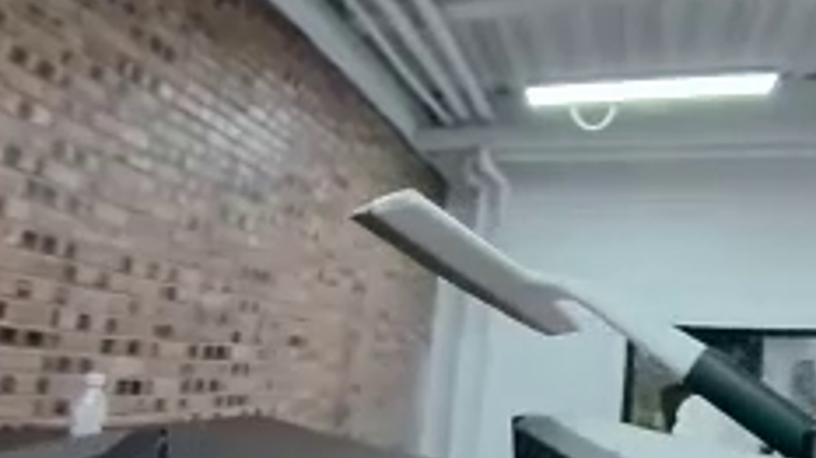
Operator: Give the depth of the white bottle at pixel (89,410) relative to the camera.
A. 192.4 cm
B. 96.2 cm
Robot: B. 96.2 cm
